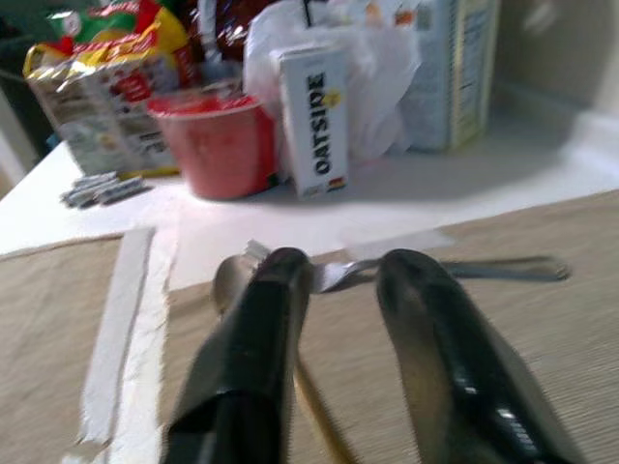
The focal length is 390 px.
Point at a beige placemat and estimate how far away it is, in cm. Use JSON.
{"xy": [562, 326], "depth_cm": 19.1}
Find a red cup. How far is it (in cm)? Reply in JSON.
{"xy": [220, 135], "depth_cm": 30.7}
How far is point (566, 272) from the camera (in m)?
0.221
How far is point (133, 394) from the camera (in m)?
0.187
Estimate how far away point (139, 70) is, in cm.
35.6
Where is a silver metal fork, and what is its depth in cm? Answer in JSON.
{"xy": [330, 275], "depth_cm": 24.3}
